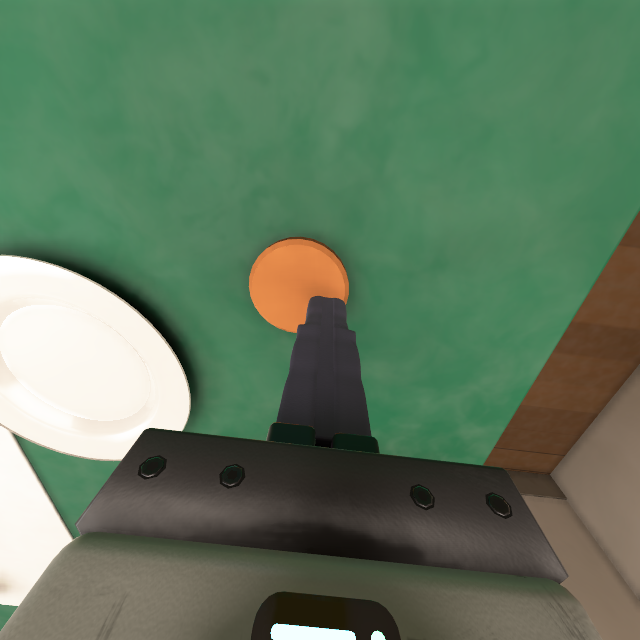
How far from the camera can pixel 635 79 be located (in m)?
0.145

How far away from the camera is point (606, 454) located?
1.170m

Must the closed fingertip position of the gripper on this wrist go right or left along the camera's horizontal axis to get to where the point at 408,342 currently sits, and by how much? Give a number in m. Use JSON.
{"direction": "right", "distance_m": 0.068}

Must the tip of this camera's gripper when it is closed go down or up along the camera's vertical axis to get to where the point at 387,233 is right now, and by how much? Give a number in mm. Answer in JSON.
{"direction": "up", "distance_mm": 52}

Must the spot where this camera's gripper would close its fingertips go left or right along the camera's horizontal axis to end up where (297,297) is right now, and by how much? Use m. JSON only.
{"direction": "left", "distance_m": 0.020}

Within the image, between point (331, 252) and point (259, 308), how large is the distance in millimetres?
66

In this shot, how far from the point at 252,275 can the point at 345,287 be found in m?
0.065

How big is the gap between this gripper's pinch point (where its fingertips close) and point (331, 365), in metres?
0.067

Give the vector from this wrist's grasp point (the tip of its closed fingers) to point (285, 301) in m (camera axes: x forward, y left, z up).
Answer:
(0.032, 0.029, 0.007)

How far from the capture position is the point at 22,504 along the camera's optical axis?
352 mm

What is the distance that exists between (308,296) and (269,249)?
0.137 ft

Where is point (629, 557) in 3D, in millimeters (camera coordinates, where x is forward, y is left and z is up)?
(1050, -1175, -902)

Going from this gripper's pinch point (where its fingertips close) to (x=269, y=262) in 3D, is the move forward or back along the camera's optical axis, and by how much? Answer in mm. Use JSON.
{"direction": "forward", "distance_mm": 19}

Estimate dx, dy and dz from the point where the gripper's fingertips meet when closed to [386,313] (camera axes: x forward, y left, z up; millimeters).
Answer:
(45, -48, -1)

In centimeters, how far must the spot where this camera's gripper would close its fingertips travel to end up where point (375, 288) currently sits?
5.5

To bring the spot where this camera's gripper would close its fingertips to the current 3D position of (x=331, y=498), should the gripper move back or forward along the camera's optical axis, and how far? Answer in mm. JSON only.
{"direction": "back", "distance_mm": 117}

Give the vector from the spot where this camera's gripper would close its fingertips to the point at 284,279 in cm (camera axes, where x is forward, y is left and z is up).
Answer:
(2.4, 2.8, 2.2)

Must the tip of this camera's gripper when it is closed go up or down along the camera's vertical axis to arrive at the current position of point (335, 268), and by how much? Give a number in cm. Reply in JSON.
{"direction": "up", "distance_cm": 2.9}

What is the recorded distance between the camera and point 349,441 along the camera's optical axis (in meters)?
0.073

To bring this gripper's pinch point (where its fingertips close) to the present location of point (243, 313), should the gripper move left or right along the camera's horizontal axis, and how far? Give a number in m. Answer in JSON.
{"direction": "left", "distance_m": 0.064}
